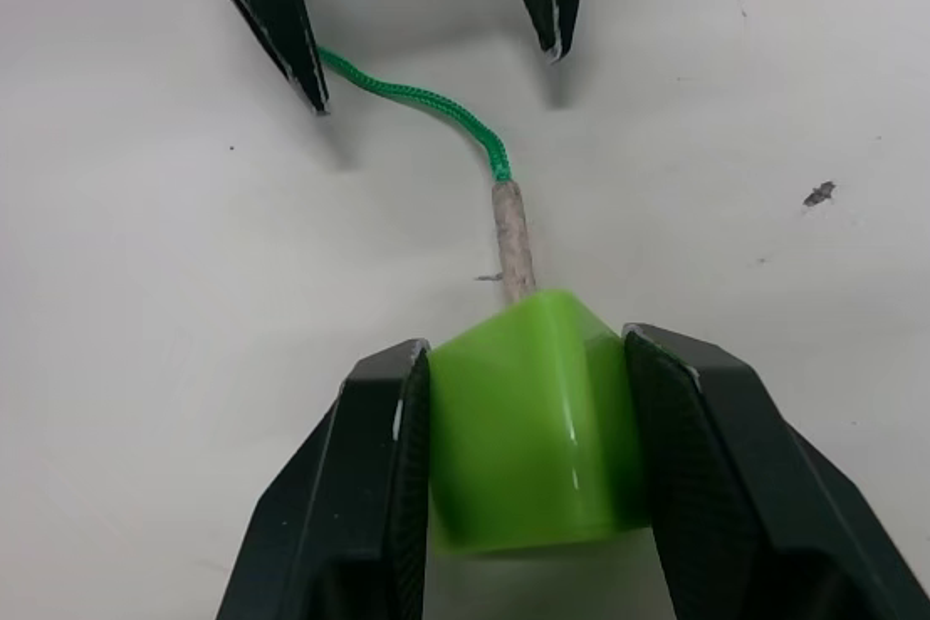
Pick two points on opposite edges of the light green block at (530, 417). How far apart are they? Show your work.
Real span ≈ 2.9 cm
Edges: (518, 303), (544, 547)
Span in the image = sqrt((544 - 518)^2 + (547 - 303)^2) = 245 px
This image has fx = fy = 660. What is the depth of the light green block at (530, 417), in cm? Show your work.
Distance from the camera = focal length * real span / span in the image = 660 * 2.9 / 245 = 7.8 cm
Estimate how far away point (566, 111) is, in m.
0.12
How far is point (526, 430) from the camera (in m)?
0.08
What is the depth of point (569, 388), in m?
0.08
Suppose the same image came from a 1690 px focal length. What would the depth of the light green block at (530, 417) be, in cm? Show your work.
Distance from the camera = focal length * real span / span in the image = 1690 * 2.9 / 245 = 20.0 cm
